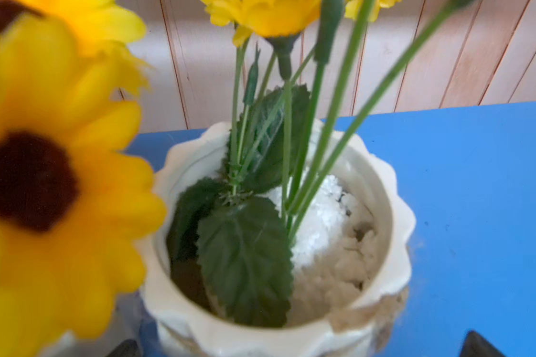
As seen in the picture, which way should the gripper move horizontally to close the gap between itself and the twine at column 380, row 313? right
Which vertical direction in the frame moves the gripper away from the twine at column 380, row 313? down
